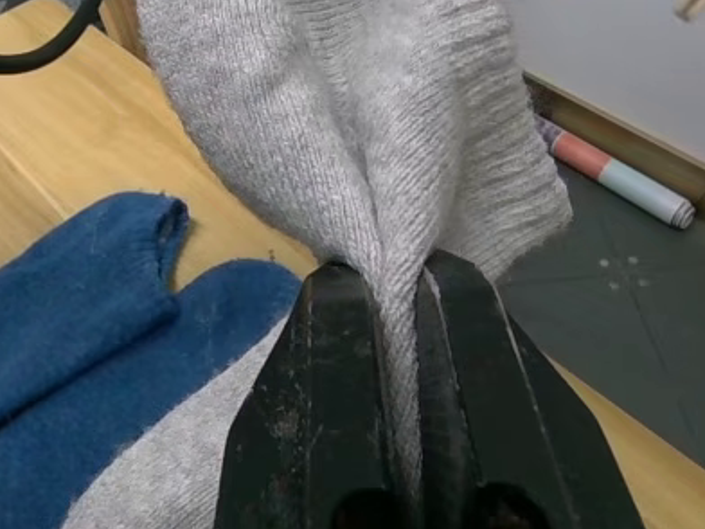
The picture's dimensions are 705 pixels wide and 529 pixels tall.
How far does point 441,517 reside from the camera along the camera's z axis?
0.068m

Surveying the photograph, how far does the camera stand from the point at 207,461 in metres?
0.092

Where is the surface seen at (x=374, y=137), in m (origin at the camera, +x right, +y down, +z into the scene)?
(0.003, -0.018, 0.098)

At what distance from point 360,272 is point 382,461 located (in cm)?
3.2

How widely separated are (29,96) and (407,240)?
39.3 cm

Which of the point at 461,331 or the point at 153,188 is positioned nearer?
the point at 461,331

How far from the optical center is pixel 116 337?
0.295 metres

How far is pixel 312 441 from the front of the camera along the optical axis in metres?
0.062

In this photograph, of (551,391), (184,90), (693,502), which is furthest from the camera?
(693,502)

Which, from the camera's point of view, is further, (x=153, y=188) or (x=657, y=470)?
(x=153, y=188)

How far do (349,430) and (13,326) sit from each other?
0.279m

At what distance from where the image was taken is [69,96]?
0.407 metres

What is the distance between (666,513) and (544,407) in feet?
0.706

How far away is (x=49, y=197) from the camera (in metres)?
0.359

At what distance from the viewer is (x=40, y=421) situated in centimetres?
27.4

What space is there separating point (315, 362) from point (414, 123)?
0.135 ft

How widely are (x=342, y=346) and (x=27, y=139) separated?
1.224ft

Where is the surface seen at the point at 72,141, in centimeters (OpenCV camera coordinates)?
(-15.8, -6.9, 38.3)

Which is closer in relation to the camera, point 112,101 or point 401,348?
point 401,348

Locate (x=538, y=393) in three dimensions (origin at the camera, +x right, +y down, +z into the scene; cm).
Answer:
(1.8, 1.2, 6.9)

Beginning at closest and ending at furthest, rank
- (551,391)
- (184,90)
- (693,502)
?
1. (551,391)
2. (184,90)
3. (693,502)

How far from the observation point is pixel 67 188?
1.190 feet

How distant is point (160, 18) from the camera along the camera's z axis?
0.326 feet
